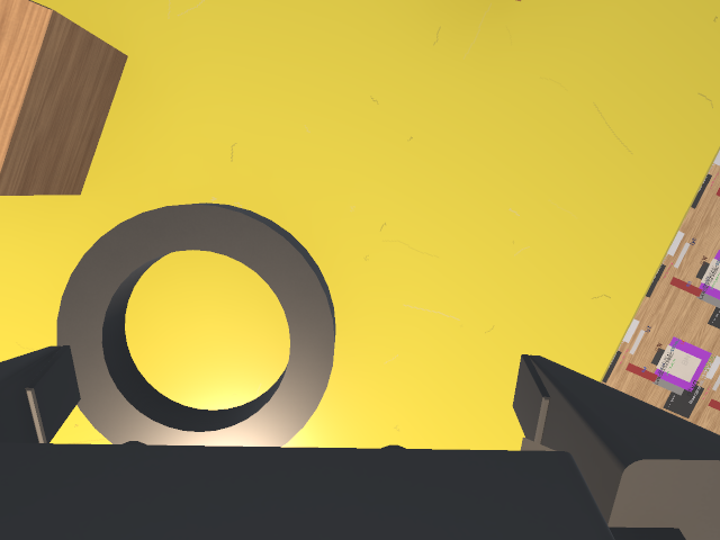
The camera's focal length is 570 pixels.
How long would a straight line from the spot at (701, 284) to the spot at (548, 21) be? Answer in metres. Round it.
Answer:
approximately 0.85 m
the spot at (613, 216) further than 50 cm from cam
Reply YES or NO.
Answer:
NO
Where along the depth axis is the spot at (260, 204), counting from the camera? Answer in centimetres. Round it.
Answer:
approximately 25 cm
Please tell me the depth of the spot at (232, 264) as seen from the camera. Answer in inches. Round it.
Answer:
approximately 10 in
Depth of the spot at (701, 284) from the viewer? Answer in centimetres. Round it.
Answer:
approximately 93 cm
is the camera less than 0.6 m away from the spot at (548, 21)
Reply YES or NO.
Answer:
YES
